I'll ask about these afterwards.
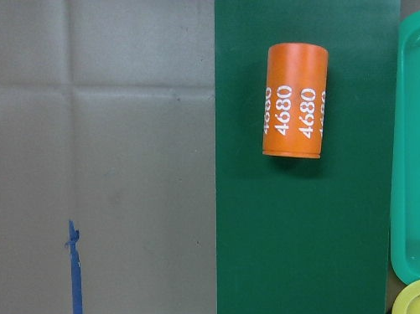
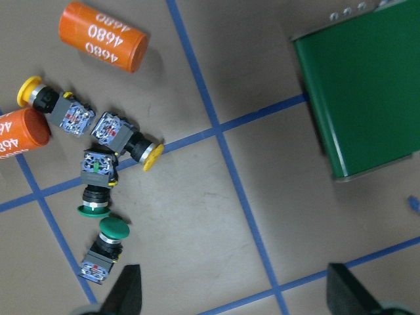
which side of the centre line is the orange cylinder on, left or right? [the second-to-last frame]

Right.

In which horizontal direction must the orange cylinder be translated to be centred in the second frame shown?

Right.

